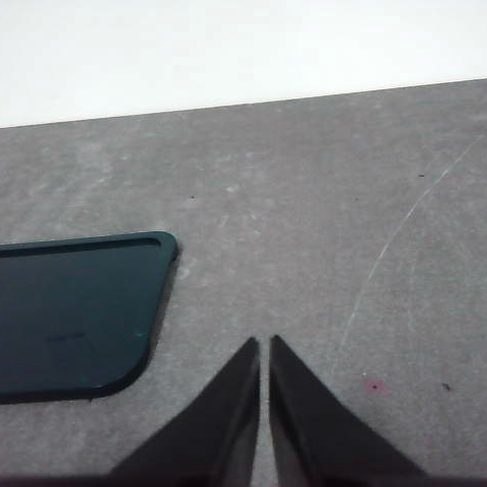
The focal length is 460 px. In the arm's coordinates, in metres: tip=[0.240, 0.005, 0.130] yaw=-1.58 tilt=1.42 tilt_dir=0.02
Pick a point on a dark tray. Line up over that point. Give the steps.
Dark tray: pixel (31, 316)
Going straight down, the gripper lands: below the image
Error right in the image ≈ -0.177 m
Error up in the image ≈ 0.160 m
Image right, in the arm's axes = (cos(yaw), sin(yaw)) = (cos(-1.58), sin(-1.58)) = (-0.009, -1.000)
Image up, in the arm's axes = (-sin(yaw), cos(yaw)) = (1.000, -0.009)
Move = error right × image right + error up × image up = -0.177 × (-0.009, -1.000) + 0.160 × (1.000, -0.009) = (0.162, 0.176) m
Goal = tip + move = (0.240, 0.005) + (0.162, 0.176) = (0.402, 0.181) m
Distance to move = √(0.162² + 0.176²) = 0.239 m
Lined up before the move (within 0.02 m)? 0.239 ≥ 0.02, so no
